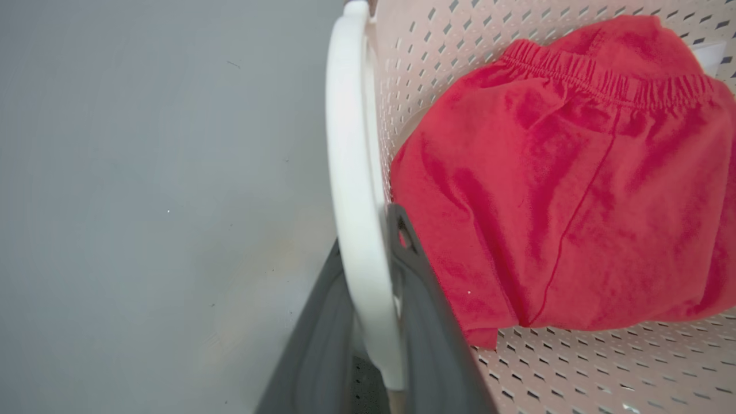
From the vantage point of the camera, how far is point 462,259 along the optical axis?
0.17 metres

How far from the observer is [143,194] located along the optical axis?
0.35 m

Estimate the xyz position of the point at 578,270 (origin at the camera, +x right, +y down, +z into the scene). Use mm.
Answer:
(126, 43, 164)

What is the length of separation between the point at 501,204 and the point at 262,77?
0.33 meters

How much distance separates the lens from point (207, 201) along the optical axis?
0.34 meters

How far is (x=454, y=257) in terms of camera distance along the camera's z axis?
172mm

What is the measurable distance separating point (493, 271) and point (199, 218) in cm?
31.9

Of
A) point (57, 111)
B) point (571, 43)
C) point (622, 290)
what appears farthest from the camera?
point (57, 111)

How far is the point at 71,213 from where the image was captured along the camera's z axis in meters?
0.34

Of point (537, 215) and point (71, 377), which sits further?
point (71, 377)

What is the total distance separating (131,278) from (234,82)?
26.4cm

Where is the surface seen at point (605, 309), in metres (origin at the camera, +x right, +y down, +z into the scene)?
(0.143, 0.067, 0.162)

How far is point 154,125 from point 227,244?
0.625ft

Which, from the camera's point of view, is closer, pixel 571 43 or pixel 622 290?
pixel 622 290

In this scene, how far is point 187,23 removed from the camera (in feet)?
1.16

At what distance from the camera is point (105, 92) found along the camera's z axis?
353 millimetres

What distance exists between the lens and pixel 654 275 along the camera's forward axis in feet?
0.52

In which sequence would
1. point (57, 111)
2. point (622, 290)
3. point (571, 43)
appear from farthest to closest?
1. point (57, 111)
2. point (571, 43)
3. point (622, 290)

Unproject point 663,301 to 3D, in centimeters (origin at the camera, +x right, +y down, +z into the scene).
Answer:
(17.7, 6.2, 15.7)

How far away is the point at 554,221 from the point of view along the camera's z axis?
16.6 cm

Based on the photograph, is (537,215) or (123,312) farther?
(123,312)

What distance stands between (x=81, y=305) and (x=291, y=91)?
34.7cm

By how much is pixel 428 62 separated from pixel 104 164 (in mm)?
424
